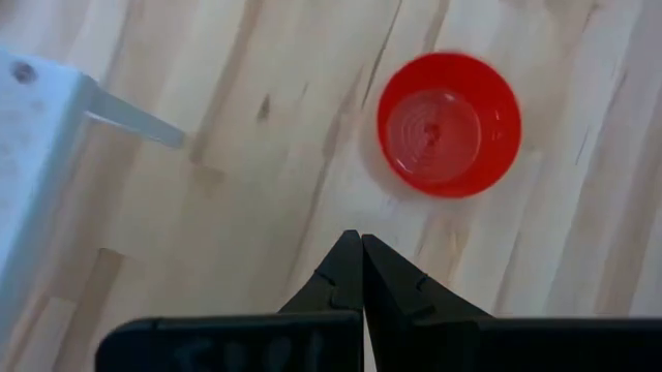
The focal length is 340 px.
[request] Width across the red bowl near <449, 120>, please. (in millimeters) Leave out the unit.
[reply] 119
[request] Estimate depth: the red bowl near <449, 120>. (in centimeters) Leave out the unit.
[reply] 30.7
